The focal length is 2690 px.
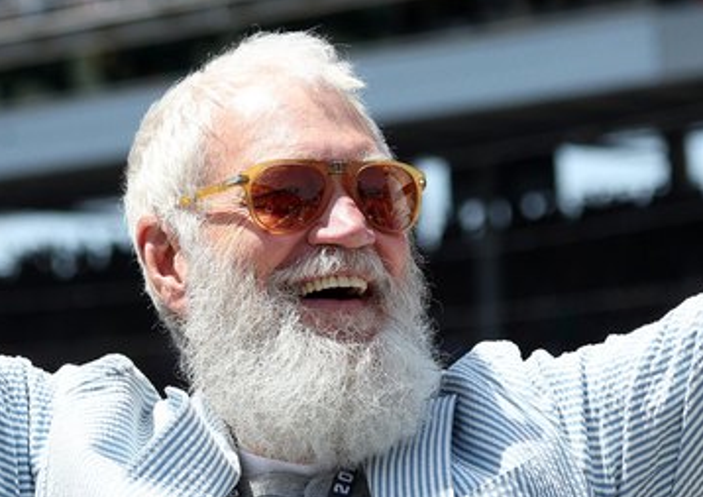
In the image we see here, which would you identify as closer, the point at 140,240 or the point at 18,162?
the point at 140,240

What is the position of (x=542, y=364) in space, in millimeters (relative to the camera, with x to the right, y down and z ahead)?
(226, 137, 3180)

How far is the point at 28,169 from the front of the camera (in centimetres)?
3144

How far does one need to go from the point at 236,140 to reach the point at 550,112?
25.1 metres

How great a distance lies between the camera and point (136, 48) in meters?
29.9

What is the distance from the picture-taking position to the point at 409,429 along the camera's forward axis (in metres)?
3.04

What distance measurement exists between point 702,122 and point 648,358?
24.6 m

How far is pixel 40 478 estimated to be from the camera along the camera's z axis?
122 inches

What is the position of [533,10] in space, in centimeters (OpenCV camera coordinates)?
(184, -241, 2721)

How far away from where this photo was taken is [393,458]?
304cm

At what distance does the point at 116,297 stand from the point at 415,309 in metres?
26.2

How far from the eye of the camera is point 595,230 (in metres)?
23.5

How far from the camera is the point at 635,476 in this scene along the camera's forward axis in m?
3.07

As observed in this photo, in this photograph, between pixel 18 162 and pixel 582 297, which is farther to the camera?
pixel 18 162

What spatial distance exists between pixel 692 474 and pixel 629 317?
19.6 metres

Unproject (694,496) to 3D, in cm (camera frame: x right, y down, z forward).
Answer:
(39, 28, 308)

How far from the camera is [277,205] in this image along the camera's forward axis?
120 inches

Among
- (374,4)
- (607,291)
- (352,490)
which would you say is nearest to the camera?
(352,490)

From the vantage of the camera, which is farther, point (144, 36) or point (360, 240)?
point (144, 36)

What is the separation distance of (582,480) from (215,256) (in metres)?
0.50

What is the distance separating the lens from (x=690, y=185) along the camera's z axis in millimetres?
24896

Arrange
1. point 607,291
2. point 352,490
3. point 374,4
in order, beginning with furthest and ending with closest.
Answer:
point 374,4 > point 607,291 > point 352,490

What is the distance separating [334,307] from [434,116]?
24.9 m
